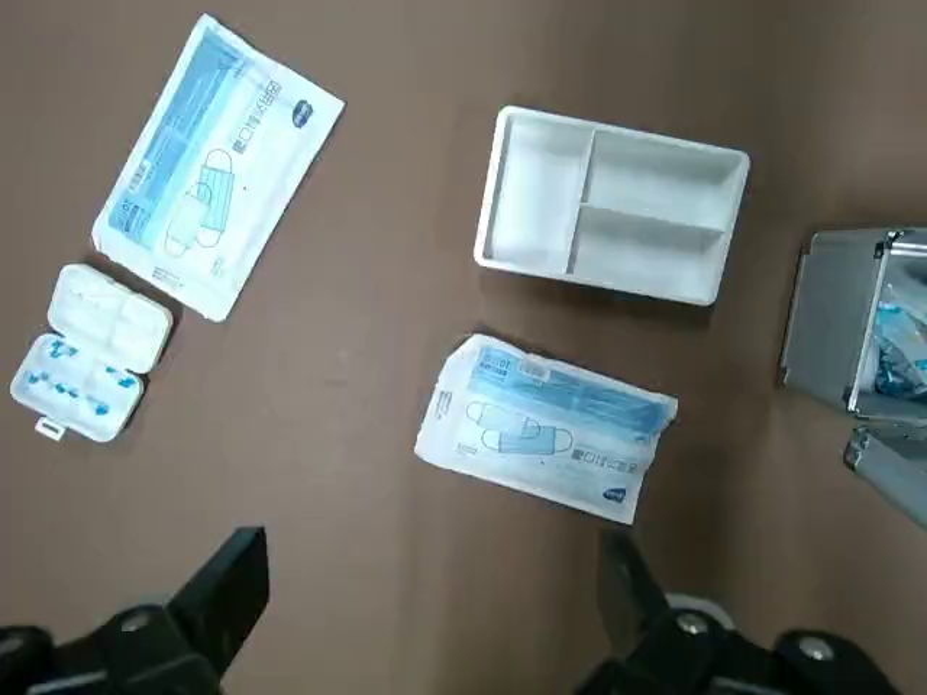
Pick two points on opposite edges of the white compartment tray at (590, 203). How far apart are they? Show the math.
True span ≈ 23.5 cm
Edge pixels: (486, 184), (731, 230)
Apparent span = √((731 − 486)² + (230 − 184)²) = 249 px
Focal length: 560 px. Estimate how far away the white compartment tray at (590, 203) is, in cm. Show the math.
Depth = focal length × true span ÷ apparent span = 560 × 23.5 ÷ 249 = 52.9 cm
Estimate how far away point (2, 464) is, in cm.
58.4
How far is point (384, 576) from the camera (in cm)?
61.4
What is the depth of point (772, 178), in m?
0.55
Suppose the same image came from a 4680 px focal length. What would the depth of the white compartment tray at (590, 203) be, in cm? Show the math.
Depth = focal length × true span ÷ apparent span = 4680 × 23.5 ÷ 249 = 441.7 cm
